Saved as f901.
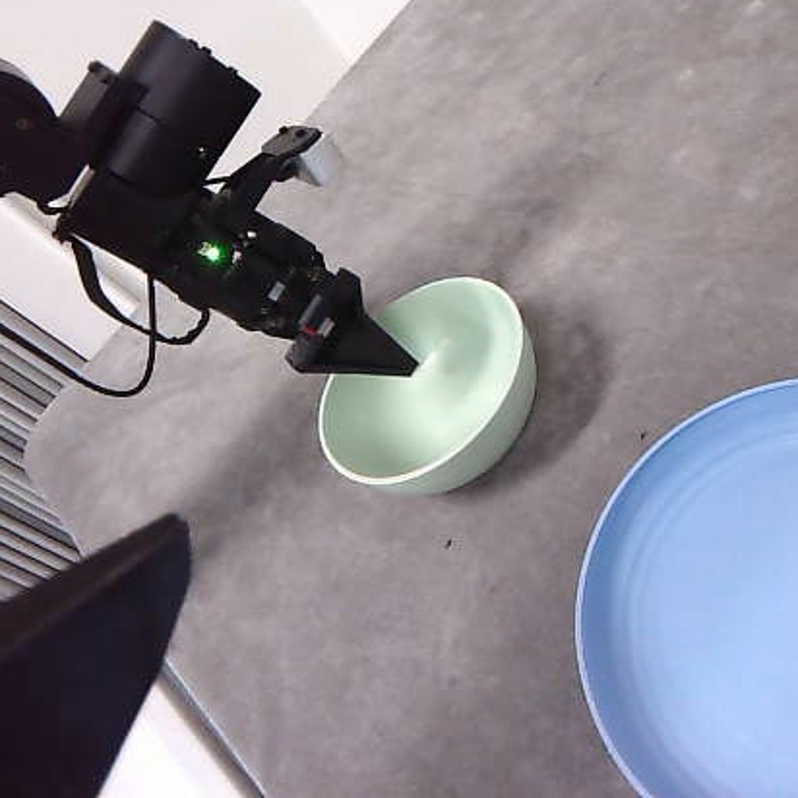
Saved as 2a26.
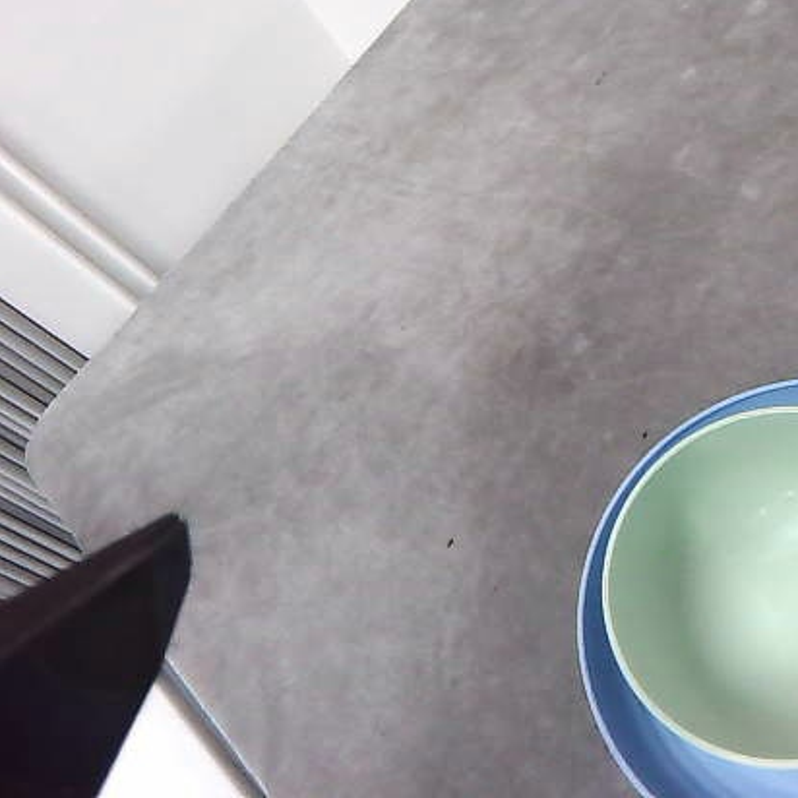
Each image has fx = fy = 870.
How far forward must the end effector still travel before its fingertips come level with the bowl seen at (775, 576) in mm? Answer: 209 millimetres
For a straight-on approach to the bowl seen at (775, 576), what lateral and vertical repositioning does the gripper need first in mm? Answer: right: 114 millimetres, down: 163 millimetres
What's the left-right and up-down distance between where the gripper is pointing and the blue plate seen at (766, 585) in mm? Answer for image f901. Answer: right: 108 millimetres, down: 164 millimetres
